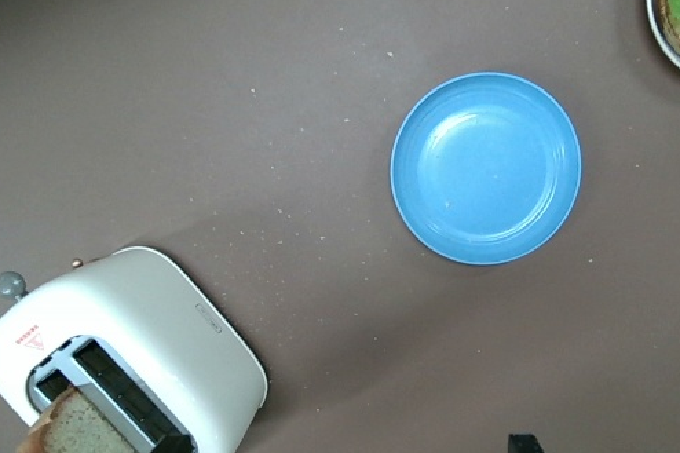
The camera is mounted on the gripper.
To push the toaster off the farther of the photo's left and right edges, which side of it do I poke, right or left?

left

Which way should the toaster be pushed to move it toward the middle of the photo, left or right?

right

